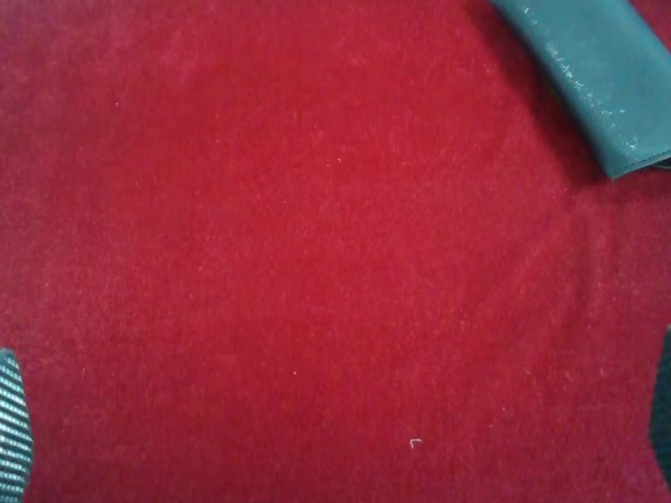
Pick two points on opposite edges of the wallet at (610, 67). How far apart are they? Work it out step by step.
True size ~ 6.7 cm
Edges: (563, 100), (656, 37)
Size in pixels = sqrt((656 - 563)**2 + (100 - 37)**2) = 112 px
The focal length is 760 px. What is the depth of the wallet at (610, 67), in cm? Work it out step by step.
Depth = focal length * true size / size in pixels = 760 * 6.7 / 112 = 45.5 cm
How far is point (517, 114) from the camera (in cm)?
46.5
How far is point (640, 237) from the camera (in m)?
0.417
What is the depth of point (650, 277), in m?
0.404
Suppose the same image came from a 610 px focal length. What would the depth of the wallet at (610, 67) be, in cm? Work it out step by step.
Depth = focal length * true size / size in pixels = 610 * 6.7 / 112 = 36.5 cm
